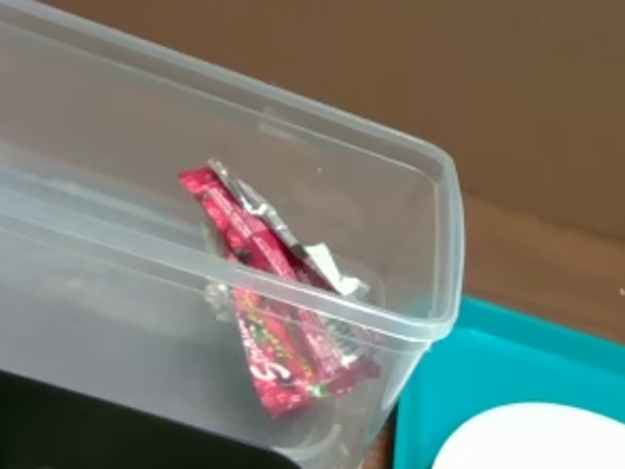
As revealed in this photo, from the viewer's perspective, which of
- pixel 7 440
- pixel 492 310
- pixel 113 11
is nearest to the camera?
pixel 7 440

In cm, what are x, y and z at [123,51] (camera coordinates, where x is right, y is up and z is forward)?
(-9.9, 9.8, 39.2)

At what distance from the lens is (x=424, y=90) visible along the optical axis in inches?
22.95

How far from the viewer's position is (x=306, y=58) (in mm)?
584

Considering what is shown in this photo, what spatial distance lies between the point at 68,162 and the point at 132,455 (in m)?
0.23

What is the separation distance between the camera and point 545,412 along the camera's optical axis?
0.34 meters

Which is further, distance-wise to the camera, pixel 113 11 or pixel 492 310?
pixel 113 11

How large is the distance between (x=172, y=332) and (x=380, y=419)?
8.5cm

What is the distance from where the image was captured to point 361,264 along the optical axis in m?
0.41

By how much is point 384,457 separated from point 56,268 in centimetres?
17.0

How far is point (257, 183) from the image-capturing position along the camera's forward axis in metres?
0.41

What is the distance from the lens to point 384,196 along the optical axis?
39.6cm

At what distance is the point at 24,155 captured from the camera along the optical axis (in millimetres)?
432

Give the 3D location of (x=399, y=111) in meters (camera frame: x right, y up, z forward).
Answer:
(0.077, 0.106, 0.595)

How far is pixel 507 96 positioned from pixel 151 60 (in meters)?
0.31

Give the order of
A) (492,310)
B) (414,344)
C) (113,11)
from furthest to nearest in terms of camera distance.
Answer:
(113,11), (492,310), (414,344)

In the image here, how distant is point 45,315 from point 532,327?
292 mm

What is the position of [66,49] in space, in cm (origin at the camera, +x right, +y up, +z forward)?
(-13.1, 9.9, 39.7)

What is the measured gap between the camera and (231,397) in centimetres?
26.6

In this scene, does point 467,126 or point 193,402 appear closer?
point 193,402

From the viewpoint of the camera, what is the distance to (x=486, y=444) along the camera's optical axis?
311mm

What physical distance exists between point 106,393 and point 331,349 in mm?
92
